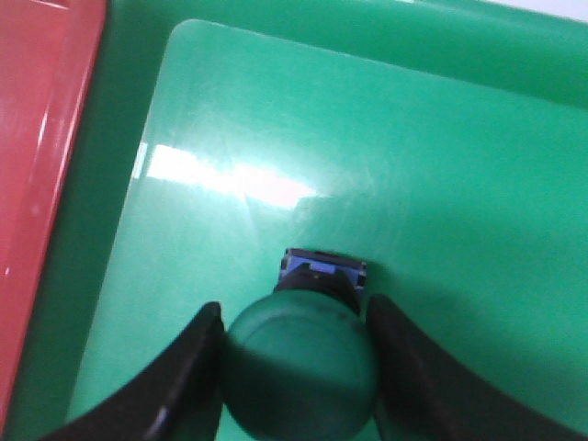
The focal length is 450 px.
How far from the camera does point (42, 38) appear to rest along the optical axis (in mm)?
199

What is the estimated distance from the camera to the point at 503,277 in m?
0.179

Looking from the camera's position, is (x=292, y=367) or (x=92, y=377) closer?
(x=292, y=367)

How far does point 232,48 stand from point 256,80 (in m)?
0.017

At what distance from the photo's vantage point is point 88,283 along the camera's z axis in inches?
7.44

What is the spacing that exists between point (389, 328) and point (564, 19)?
12.7 cm

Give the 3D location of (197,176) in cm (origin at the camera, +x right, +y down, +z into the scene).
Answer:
(-4.0, -1.4, 19.3)

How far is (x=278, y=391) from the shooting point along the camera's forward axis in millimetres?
101

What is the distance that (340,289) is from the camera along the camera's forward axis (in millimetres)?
141

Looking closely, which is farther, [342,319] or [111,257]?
[111,257]

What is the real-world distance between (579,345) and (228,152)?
158 millimetres

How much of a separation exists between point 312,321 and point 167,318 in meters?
0.109

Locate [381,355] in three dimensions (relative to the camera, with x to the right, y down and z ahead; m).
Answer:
(0.020, 0.031, 0.098)

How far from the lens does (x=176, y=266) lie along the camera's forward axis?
19.3cm

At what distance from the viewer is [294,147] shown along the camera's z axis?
18.9 cm

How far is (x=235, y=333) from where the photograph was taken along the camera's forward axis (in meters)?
0.105

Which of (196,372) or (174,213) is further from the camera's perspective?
(174,213)

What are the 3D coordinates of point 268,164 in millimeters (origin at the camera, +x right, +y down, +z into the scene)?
(-9, -19, 190)

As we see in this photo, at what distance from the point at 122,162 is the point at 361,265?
10.7 cm

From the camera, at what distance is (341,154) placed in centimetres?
18.7
